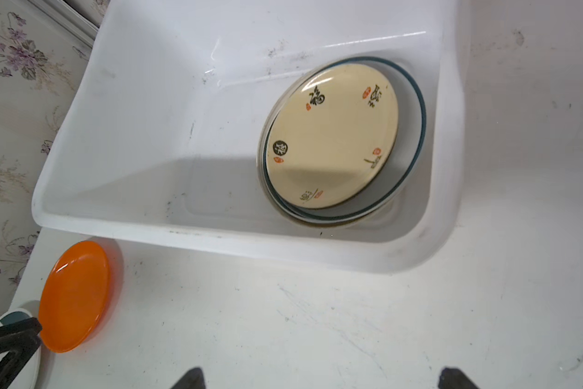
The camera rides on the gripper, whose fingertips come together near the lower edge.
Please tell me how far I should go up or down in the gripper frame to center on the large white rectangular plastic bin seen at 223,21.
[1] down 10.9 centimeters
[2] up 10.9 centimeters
2

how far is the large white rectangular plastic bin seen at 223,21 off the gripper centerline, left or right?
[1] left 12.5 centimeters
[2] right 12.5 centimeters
1

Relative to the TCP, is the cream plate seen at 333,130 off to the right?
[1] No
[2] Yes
2

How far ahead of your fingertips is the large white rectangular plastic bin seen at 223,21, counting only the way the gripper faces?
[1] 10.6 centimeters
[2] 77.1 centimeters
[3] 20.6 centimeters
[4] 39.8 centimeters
4

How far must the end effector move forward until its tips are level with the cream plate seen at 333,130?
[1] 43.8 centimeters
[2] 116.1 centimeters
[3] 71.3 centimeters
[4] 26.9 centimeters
4

